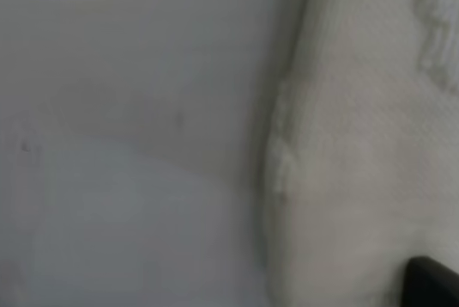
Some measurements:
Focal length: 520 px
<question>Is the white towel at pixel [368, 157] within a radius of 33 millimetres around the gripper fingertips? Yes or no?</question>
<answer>no</answer>
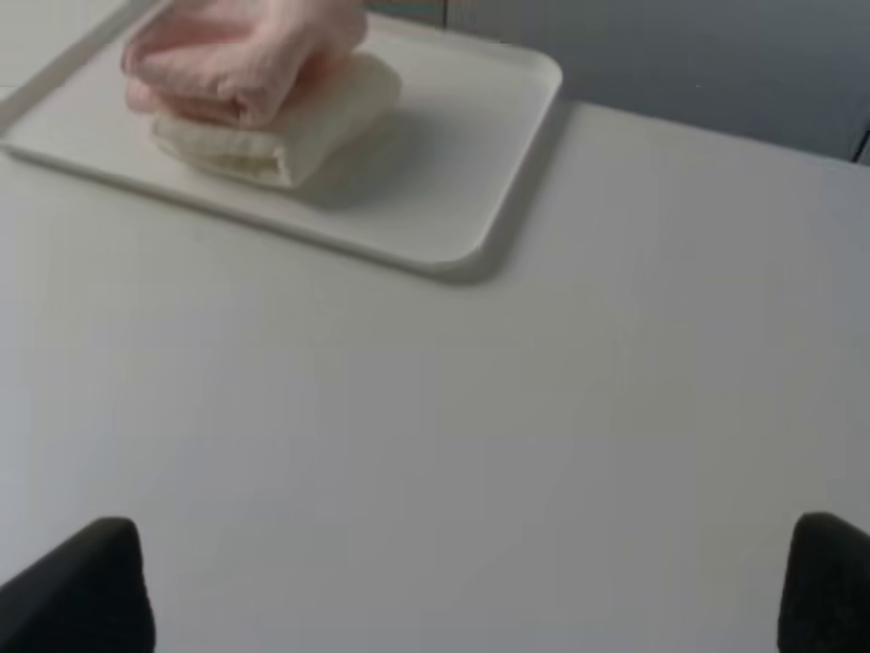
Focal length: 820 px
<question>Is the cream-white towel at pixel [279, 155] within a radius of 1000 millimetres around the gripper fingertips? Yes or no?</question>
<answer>yes</answer>
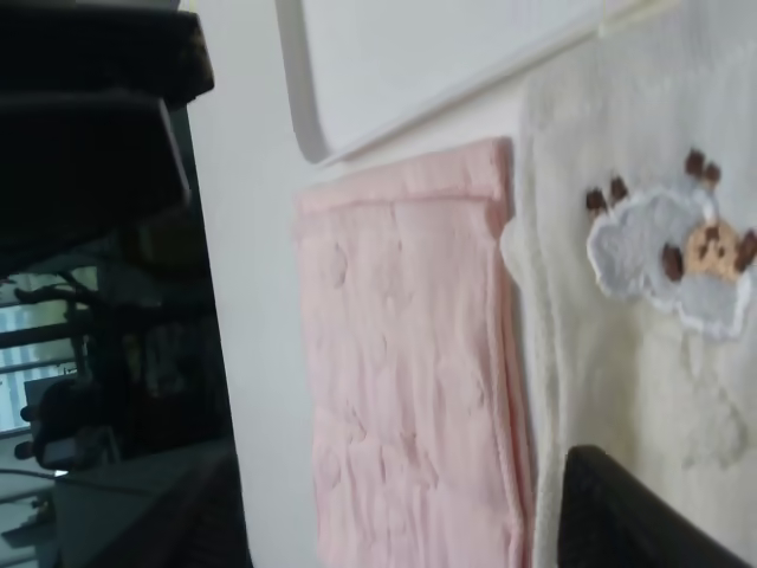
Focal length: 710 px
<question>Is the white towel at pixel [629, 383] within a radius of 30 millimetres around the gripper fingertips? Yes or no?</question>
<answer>no</answer>
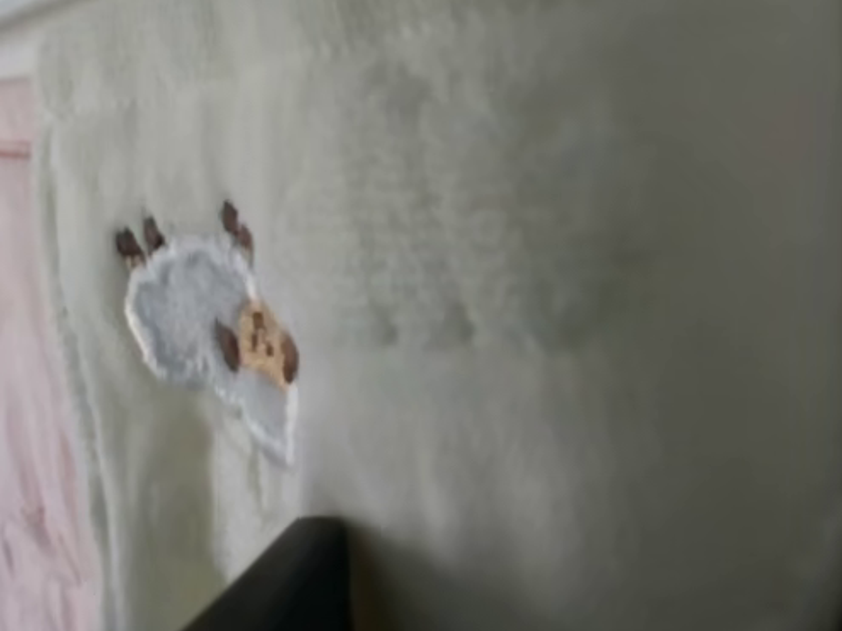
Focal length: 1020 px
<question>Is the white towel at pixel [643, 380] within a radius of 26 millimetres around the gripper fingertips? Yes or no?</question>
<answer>no</answer>
